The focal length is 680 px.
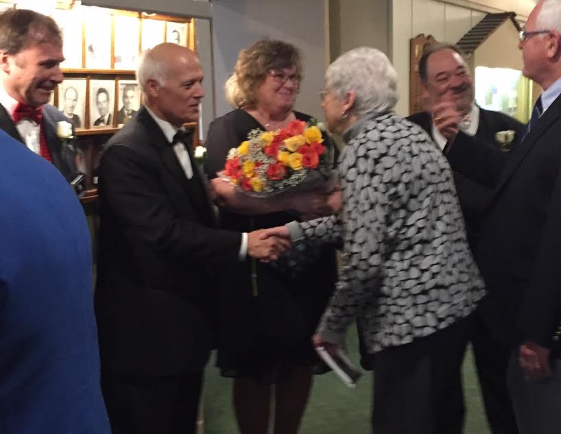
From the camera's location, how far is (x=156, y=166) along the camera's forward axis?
219 centimetres

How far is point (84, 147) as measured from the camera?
13.3 ft

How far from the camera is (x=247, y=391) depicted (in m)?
2.86

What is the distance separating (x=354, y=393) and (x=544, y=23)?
2.51 m

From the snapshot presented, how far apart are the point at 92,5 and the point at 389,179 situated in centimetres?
178

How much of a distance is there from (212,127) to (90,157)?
5.02 ft

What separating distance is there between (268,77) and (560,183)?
1394 millimetres

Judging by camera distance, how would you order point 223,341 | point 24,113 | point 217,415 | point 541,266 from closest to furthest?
1. point 541,266
2. point 24,113
3. point 223,341
4. point 217,415

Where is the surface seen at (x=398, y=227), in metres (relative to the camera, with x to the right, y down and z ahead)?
(0.36, 0.03, 2.05)

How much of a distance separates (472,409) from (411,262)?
1875mm

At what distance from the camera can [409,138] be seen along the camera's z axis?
2057 millimetres

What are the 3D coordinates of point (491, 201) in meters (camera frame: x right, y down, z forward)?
(0.66, -0.05, 2.11)

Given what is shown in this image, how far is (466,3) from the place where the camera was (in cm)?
771

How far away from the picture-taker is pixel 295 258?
2.67 metres

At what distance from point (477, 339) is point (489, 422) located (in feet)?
1.31

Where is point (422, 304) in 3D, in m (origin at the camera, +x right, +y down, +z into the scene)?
(0.44, 0.27, 2.09)

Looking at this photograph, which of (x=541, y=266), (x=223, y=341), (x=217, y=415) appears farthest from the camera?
(x=217, y=415)

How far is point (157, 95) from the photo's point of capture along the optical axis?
2.31 metres

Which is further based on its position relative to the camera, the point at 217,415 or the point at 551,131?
the point at 217,415

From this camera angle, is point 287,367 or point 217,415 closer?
point 287,367

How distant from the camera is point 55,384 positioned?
98 centimetres

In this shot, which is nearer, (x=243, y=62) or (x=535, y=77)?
(x=535, y=77)

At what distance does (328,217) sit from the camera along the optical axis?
2621 mm
